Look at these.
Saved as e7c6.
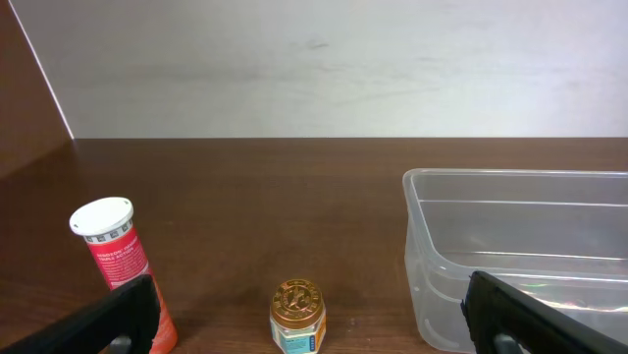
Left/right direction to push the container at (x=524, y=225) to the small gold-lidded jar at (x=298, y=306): left.
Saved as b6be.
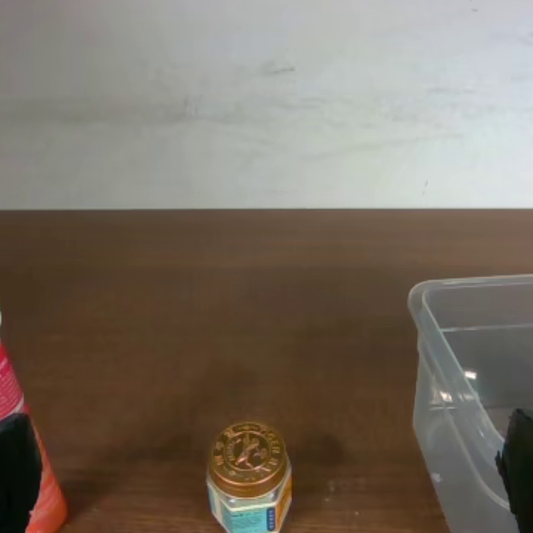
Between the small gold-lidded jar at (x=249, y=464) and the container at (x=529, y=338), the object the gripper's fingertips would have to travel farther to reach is the container.
